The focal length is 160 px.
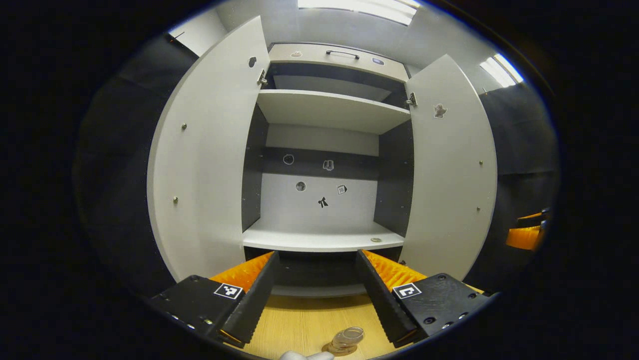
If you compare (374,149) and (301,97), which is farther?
(374,149)

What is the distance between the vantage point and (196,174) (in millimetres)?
172

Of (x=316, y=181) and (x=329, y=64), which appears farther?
(x=316, y=181)

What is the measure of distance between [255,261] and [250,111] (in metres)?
0.362

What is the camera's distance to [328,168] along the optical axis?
0.625m

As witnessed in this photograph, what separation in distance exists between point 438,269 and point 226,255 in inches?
18.50

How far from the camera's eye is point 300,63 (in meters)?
0.366

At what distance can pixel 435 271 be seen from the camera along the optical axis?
0.254m

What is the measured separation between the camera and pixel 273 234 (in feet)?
1.395

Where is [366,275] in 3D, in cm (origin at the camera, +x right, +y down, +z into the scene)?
(3.7, 8.9, 11.4)

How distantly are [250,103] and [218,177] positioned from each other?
215mm

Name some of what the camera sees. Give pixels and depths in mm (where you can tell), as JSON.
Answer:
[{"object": "bottle", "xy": [347, 340]}, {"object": "cabinet", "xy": [324, 150], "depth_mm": 620}, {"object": "wooden table", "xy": [309, 320]}]

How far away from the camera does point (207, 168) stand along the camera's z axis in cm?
19.9

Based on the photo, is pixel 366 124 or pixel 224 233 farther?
pixel 366 124

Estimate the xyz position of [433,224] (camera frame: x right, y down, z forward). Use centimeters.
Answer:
(27.0, 11.6, 31.6)

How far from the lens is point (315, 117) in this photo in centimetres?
51.7

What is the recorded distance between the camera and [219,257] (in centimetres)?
22.5

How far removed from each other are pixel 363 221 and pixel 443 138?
494 mm
